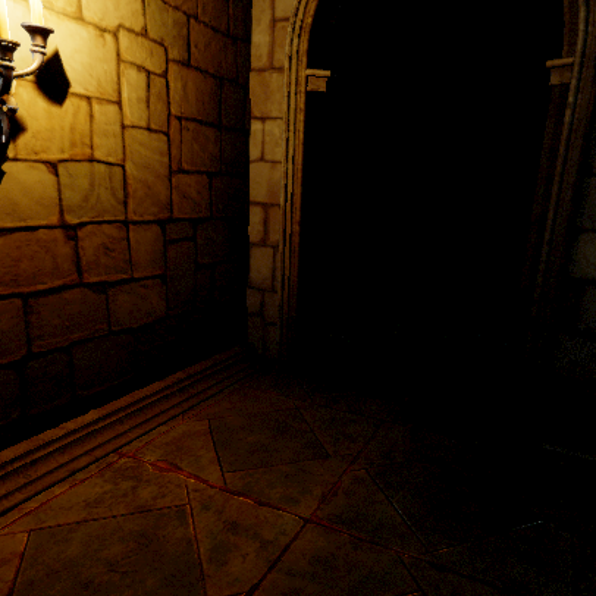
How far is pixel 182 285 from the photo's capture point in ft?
12.0

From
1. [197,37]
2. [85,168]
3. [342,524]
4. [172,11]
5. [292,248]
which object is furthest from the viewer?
[292,248]

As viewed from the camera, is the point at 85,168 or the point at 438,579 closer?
the point at 438,579

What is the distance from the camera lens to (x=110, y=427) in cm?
305

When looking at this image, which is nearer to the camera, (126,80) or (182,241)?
(126,80)

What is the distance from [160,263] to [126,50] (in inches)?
52.0

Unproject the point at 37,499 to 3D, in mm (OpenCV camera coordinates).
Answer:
(-1335, 1049, 2510)

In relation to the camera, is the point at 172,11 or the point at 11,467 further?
the point at 172,11

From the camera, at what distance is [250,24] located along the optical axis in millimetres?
3959

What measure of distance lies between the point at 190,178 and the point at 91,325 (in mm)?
1299

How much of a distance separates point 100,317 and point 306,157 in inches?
82.4

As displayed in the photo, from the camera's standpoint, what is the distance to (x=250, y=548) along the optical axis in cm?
217

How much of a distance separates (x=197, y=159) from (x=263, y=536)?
104 inches

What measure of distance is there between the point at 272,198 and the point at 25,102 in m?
2.02

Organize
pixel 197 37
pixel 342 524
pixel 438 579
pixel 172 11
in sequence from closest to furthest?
1. pixel 438 579
2. pixel 342 524
3. pixel 172 11
4. pixel 197 37

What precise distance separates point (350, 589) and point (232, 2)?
3.99m

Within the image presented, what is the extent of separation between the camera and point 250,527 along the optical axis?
90.8 inches

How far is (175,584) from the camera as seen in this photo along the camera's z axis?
6.46ft

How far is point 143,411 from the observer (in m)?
3.28

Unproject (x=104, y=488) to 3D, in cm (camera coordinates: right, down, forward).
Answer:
(-104, 104, 261)

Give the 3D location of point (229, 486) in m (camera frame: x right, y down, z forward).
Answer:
(-0.37, 1.06, 2.63)

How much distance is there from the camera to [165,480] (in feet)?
8.80

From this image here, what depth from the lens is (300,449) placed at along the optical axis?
3023 mm
